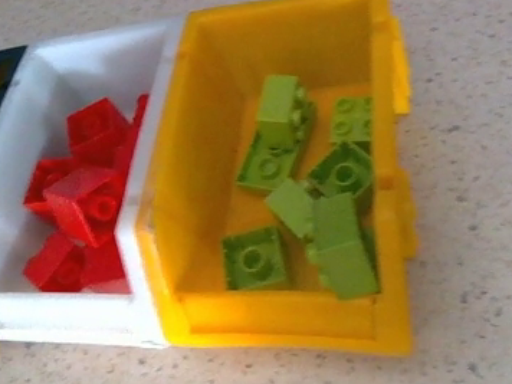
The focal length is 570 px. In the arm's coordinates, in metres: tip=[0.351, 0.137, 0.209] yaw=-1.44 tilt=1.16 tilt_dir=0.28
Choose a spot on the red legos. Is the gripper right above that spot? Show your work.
Red legos: pixel (81, 196)
Where the gripper would land: below the picture
Error right in the picture ≈ -0.150 m
Error up in the picture ≈ 0.124 m
Picture right, in the arm's axes = (cos(yaw), sin(yaw)) = (cos(-1.44), sin(-1.44)) = (0.130, -0.991)
Picture up, in the arm's axes = (-sin(yaw), cos(yaw)) = (0.991, 0.130)
Move = error right × picture right + error up × picture up = -0.150 × (0.130, -0.991) + 0.124 × (0.991, 0.130) = (0.103, 0.165) m
Goal = tip + move = (0.351, 0.137) + (0.103, 0.165) = (0.454, 0.302) m
Length of the move = √(0.103² + 0.165²) = 0.195 m
Lined up (within 0.02 m)? 0.195 ≥ 0.02, so no
